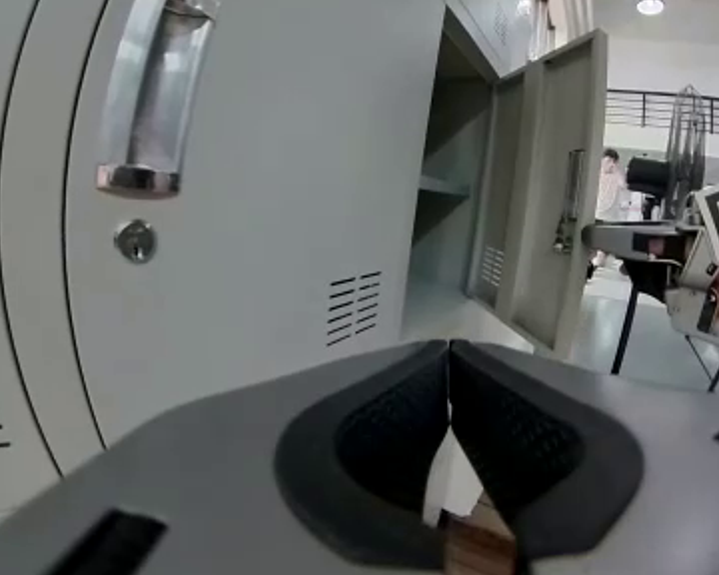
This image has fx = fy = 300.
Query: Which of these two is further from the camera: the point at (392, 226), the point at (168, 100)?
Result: the point at (392, 226)
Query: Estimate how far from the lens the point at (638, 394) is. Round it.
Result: roughly 6 centimeters
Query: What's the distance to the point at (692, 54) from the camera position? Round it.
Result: roughly 207 centimeters
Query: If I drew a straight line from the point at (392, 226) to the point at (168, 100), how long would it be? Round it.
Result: roughly 22 centimeters
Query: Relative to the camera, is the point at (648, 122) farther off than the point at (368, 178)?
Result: yes
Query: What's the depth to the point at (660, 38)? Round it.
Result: roughly 235 centimeters
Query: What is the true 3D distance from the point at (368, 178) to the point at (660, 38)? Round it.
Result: roughly 688 centimeters
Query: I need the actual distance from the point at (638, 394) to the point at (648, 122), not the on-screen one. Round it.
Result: roughly 643 centimeters
